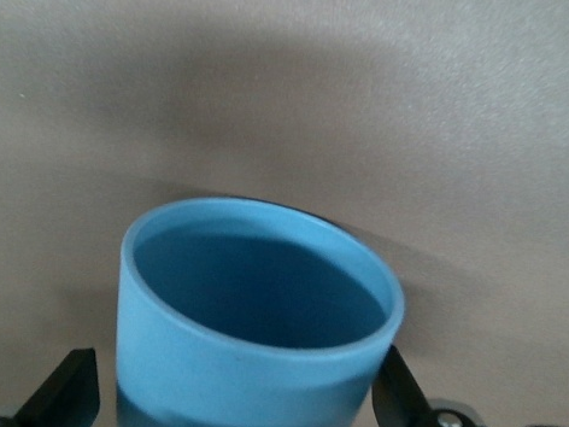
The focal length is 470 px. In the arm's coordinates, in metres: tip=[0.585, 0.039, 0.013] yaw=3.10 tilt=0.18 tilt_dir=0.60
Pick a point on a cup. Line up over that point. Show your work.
Cup: pixel (259, 316)
Where the gripper would land: (236, 355)
Error right in the image ≈ 0.008 m
Error up in the image ≈ 0.011 m
Image right, in the arm's axes = (cos(yaw), sin(yaw)) = (cos(3.10), sin(3.10)) = (-0.999, 0.042)
Image up, in the arm's axes = (-sin(yaw), cos(yaw)) = (-0.042, -0.999)
Move = error right × image right + error up × image up = 0.008 × (-0.999, 0.042) + 0.011 × (-0.042, -0.999) = (-0.008, -0.011) m
Goal = tip + move = (0.585, 0.039) + (-0.008, -0.011) = (0.577, 0.028) m
Length of the move = √((-0.008)² + (-0.011)²) = 0.014 m
Lined up already (within 0.02 m)? 0.014 < 0.02, so yes
